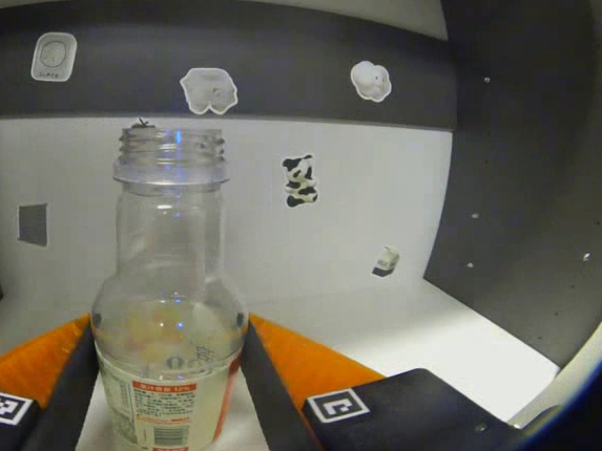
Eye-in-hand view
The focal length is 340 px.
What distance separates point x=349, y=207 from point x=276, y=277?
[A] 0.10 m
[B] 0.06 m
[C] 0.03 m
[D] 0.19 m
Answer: A
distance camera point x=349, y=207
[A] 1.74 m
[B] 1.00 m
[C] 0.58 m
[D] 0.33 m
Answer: D
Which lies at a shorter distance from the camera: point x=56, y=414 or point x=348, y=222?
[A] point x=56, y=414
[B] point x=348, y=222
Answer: A
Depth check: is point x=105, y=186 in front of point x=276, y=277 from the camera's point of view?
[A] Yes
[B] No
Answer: A
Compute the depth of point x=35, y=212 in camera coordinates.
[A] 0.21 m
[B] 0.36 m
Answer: A
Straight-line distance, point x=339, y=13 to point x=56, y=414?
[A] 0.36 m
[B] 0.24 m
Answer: A
